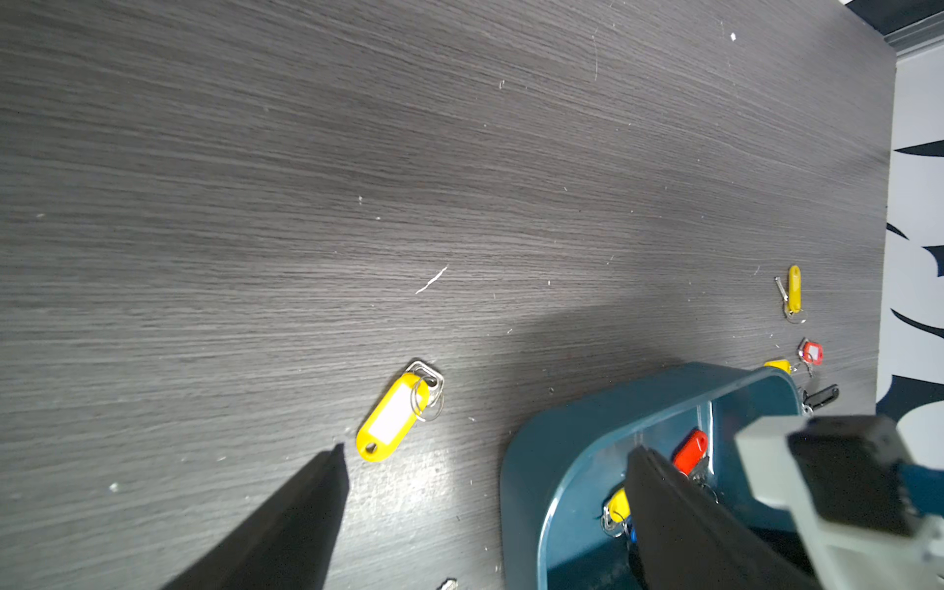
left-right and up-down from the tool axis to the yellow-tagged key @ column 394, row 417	left: 5 centimeters, down: 5 centimeters
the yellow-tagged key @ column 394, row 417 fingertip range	10 centimeters
